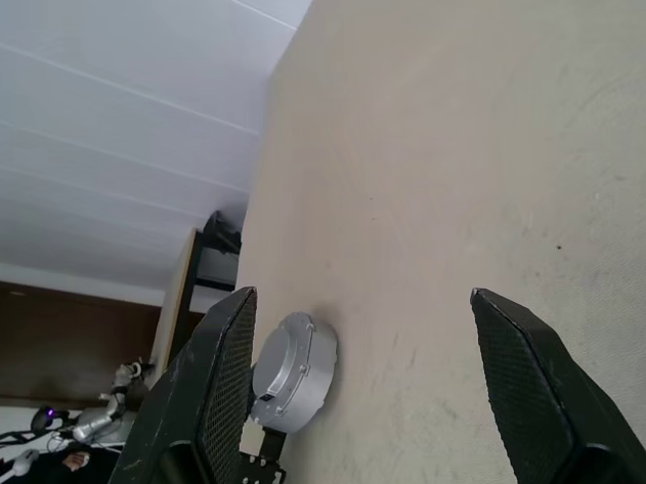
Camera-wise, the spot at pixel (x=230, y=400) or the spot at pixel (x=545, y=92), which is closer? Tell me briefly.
The spot at pixel (x=230, y=400) sits closer.
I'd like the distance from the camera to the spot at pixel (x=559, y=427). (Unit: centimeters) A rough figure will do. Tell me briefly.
7 cm.
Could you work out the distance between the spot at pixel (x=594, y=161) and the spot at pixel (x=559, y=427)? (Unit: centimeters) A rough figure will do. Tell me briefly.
That's roughly 13 cm.
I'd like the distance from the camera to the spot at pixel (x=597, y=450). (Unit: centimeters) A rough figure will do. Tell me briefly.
Maybe 6 cm.
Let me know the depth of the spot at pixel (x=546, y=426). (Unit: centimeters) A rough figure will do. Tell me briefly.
7 cm, roughly.
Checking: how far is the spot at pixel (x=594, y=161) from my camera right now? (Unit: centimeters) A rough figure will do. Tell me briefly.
I'd estimate 16 cm.
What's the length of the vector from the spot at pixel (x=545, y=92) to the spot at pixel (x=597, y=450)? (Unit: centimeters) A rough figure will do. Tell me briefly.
17 cm or so.
